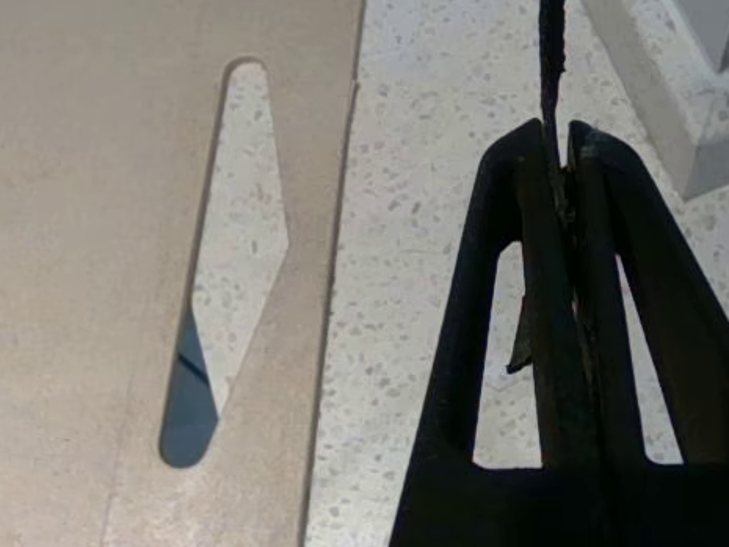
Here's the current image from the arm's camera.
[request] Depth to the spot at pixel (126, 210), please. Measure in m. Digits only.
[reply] 0.407
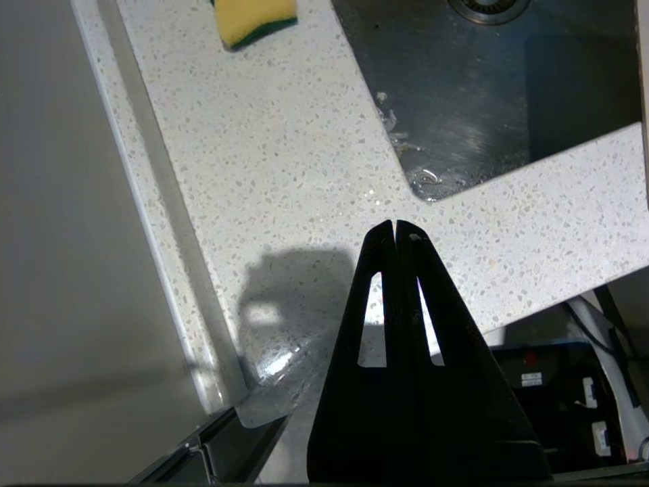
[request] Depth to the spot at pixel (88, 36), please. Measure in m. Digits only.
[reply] 0.295
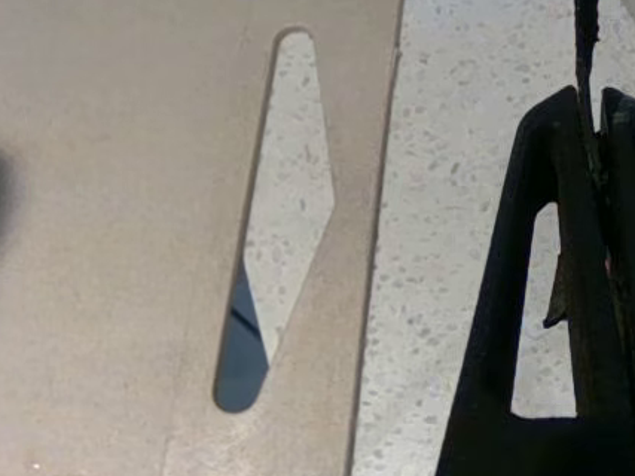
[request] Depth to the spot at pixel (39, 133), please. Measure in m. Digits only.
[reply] 0.436
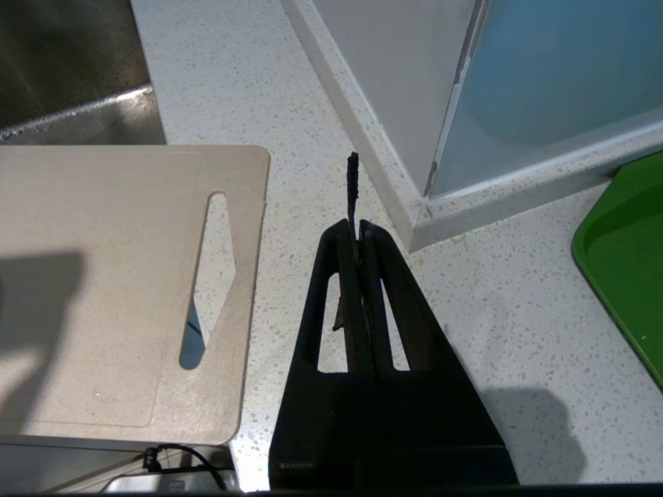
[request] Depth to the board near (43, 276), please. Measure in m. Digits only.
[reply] 0.382
